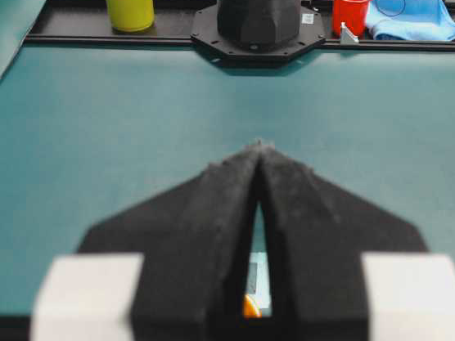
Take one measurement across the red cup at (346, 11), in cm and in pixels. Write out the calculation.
True span ≈ 5.4 cm
Endpoints: (332, 11), (366, 13)
Span in pixels = √((366 − 332)² + (13 − 11)²) = 34 px
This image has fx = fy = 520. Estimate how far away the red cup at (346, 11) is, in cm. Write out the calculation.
Depth = focal length × true span / span in pixels = 520 × 5.4 / 34 = 82.6 cm
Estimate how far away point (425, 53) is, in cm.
81.3
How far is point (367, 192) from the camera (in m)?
0.54
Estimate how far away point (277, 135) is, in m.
0.63
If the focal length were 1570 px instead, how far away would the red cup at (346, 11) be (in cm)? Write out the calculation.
Depth = focal length × true span / span in pixels = 1570 × 5.4 / 34 = 249.4 cm
